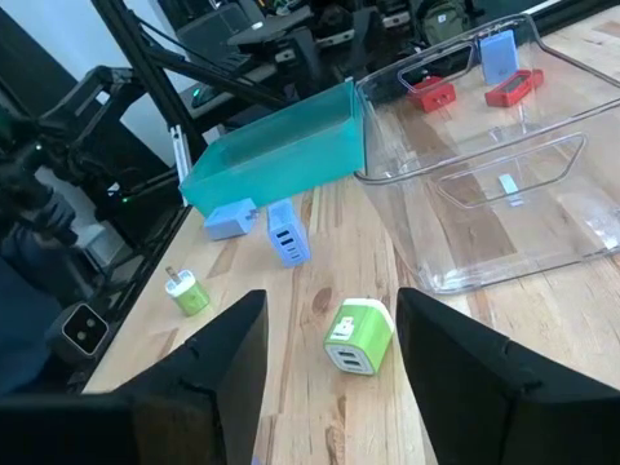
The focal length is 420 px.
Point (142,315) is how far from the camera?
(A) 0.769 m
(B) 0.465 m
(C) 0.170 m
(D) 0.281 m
B

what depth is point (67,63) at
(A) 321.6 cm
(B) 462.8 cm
A

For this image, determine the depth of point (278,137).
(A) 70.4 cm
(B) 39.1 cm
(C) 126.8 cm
A

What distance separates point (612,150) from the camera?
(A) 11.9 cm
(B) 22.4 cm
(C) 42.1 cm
B

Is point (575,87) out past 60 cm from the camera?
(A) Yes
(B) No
B

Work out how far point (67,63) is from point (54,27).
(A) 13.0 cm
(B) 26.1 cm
B

